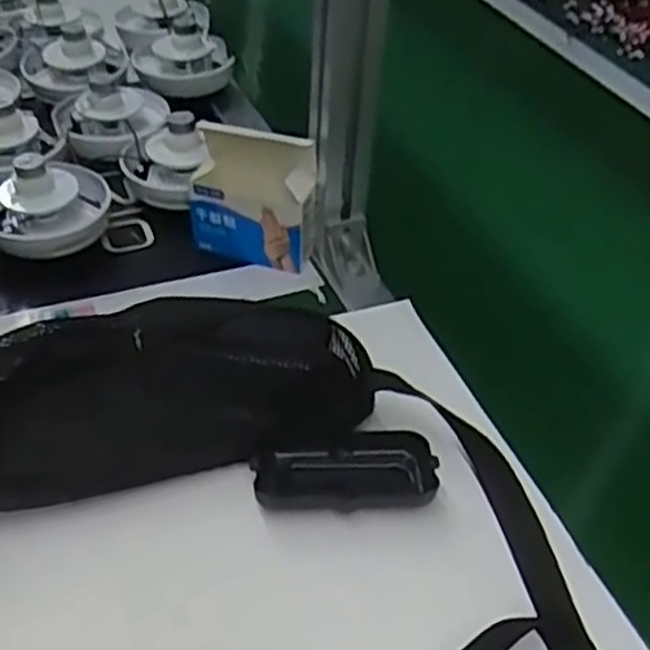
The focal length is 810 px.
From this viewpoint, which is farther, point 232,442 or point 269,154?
point 269,154

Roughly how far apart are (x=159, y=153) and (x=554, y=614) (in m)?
0.53

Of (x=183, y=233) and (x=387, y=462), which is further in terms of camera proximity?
(x=183, y=233)

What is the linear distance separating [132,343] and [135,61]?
557mm

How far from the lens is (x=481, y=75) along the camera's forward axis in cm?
104.9

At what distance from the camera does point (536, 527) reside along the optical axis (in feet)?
1.51

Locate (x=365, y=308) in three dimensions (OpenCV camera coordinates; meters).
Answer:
(0.032, -0.012, 0.643)

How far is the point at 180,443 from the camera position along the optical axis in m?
0.50

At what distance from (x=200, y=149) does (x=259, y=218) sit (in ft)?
0.40

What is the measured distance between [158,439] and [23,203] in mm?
285

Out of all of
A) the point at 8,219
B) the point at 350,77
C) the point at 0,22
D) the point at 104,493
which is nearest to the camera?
the point at 104,493

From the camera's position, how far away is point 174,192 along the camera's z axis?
2.378 ft

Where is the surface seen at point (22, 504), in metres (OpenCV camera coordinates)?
(-0.180, 0.107, 0.467)

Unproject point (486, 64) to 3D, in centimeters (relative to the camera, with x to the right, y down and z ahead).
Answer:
(20.0, -32.2, 105.6)

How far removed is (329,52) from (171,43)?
14.99 inches

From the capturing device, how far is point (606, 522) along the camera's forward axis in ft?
3.79

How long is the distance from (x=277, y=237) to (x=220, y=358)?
17.5cm

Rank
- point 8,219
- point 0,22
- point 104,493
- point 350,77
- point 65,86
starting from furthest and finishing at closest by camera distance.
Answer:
1. point 0,22
2. point 65,86
3. point 8,219
4. point 350,77
5. point 104,493

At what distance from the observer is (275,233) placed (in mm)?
660

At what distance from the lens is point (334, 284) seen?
0.68 meters

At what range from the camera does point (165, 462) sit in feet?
1.63

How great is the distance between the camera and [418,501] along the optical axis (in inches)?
18.98

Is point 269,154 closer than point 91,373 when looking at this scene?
No
